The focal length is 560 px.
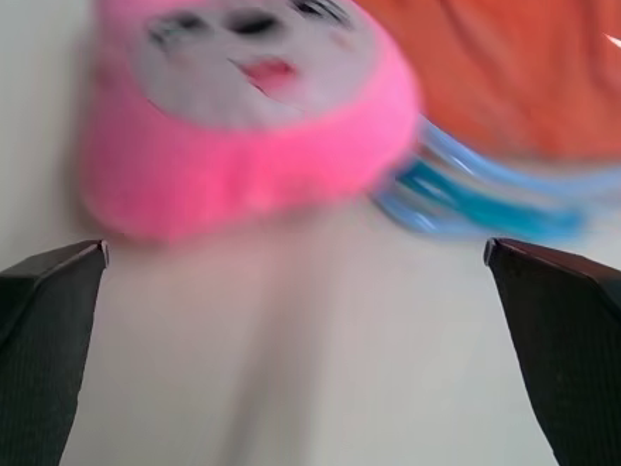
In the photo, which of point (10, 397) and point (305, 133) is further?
point (305, 133)

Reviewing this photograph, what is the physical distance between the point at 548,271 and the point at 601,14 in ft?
0.71

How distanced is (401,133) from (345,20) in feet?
0.11

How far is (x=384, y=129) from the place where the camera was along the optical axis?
0.14 m

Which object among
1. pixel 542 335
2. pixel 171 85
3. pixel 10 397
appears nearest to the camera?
pixel 10 397

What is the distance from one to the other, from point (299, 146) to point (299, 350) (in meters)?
0.07

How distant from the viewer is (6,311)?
0.07 m

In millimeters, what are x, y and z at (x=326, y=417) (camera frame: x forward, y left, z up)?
(168, -4, -54)

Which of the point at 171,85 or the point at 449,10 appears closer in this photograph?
the point at 171,85

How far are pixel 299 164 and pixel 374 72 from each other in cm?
3.1

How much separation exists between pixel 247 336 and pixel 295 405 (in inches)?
0.97

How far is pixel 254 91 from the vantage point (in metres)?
0.13

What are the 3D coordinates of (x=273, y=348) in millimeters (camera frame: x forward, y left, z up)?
(172, 12, -35)

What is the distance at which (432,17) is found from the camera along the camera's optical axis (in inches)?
9.24

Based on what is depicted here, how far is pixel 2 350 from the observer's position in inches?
2.36

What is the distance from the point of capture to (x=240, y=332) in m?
0.17

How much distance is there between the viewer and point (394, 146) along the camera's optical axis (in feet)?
0.48

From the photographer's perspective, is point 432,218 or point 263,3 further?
point 432,218

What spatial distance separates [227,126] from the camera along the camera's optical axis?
0.420ft

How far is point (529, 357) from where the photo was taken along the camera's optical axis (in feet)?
0.31

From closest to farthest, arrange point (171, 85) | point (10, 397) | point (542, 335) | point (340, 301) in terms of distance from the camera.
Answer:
1. point (10, 397)
2. point (542, 335)
3. point (171, 85)
4. point (340, 301)

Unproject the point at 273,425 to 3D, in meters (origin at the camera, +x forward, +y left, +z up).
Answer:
(0.162, 0.011, -0.055)
